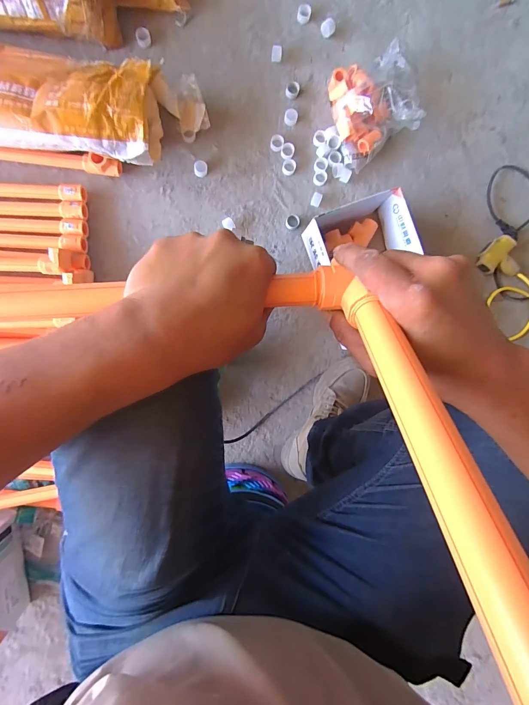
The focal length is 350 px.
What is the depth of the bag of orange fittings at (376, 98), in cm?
72.6
